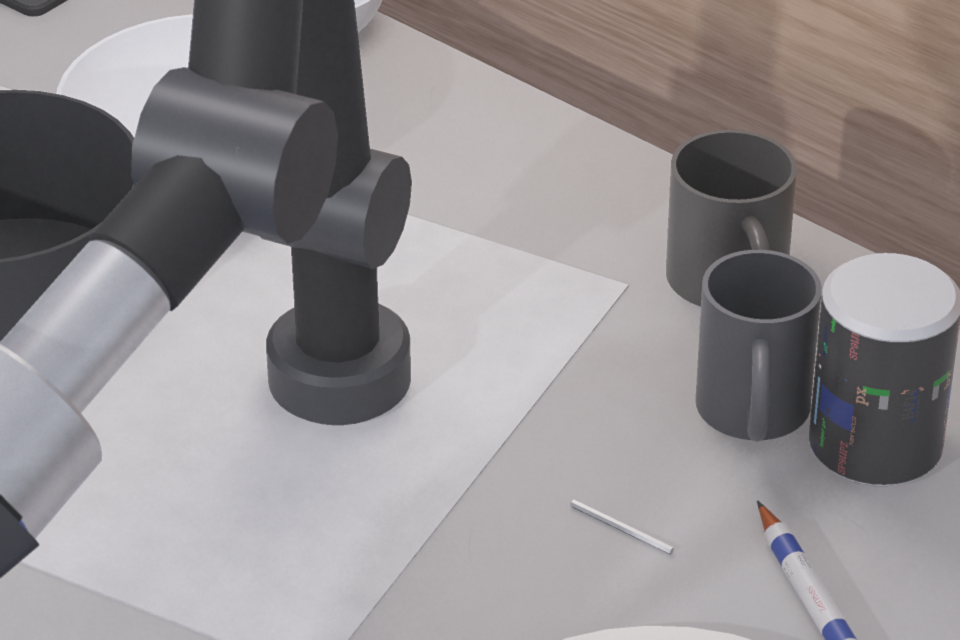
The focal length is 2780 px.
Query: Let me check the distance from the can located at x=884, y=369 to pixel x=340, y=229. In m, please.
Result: Around 0.3 meters.
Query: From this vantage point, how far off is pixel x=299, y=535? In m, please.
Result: That's 1.5 meters.
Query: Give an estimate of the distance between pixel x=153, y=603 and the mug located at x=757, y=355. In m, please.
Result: Approximately 0.3 meters.
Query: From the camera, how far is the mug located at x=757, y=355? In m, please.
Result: It's about 1.5 meters away.
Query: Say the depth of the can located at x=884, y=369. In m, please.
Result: Looks like 1.5 meters.
